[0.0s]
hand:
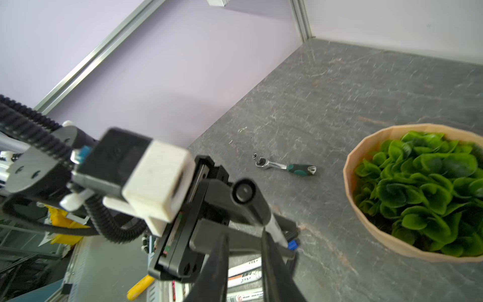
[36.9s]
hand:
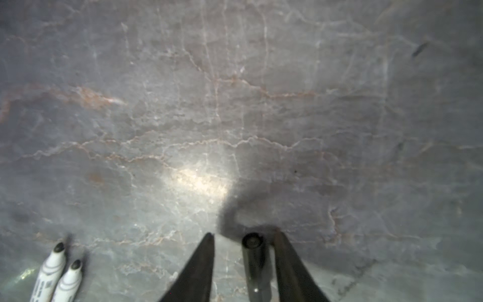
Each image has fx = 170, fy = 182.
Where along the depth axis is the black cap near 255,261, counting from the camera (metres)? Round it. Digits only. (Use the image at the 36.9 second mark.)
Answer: 0.09
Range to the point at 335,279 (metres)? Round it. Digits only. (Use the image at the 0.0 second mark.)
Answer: 0.26
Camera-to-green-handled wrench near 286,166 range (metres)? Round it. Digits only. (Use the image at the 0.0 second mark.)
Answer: 0.40
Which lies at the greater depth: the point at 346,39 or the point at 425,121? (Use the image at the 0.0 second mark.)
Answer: point at 346,39
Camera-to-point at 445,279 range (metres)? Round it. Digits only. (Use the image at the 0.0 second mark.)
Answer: 0.21
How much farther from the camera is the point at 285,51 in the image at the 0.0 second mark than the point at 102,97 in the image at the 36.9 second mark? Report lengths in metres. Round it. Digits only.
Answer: 0.60
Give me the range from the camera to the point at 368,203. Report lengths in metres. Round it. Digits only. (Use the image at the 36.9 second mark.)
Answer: 0.08
